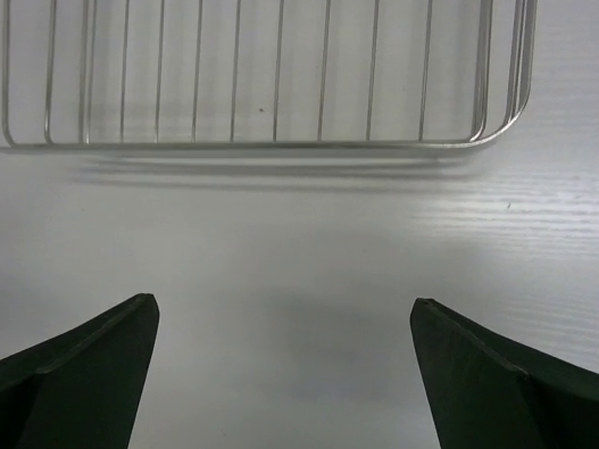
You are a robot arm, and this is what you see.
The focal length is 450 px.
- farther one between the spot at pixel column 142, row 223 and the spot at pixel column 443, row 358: spot at pixel column 142, row 223
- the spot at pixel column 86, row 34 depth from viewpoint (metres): 0.368
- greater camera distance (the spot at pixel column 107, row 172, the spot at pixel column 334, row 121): spot at pixel column 107, row 172
